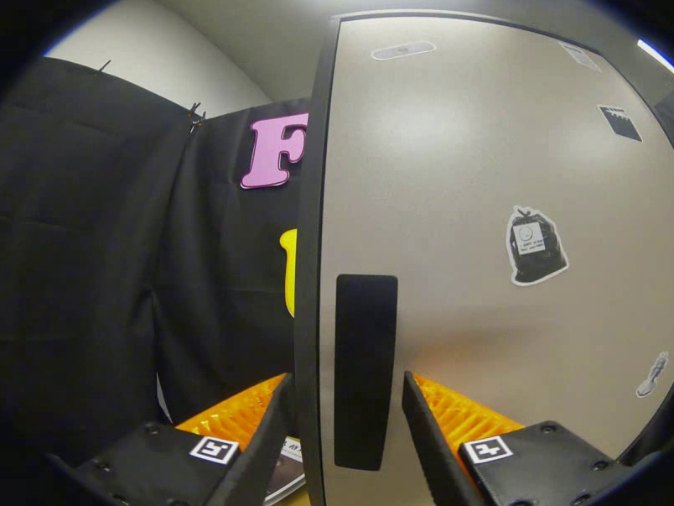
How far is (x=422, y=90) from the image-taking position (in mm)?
156

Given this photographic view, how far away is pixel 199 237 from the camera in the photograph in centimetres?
79.8

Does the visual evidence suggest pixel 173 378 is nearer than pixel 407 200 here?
No

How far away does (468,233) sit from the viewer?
0.450 feet

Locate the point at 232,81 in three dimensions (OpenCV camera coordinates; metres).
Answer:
(-0.898, -1.644, 1.698)

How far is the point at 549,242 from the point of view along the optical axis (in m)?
0.122

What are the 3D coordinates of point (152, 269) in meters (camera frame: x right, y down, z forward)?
(-0.651, 0.058, 0.779)

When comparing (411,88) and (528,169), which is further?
(411,88)

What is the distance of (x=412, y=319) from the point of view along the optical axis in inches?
5.47

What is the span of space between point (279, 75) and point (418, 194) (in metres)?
2.438

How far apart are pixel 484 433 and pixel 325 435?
0.356 feet

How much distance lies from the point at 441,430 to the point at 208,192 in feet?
3.187

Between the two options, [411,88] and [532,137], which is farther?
[411,88]

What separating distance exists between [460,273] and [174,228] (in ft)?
3.049

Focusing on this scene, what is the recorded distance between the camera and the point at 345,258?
153mm

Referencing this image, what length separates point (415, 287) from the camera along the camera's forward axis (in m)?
0.141

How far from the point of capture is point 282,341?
71.7 cm

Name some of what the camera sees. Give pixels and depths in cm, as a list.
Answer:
- dark vertical handle [365,371]: 13.8 cm
- cabinet door [507,292]: 12.7 cm
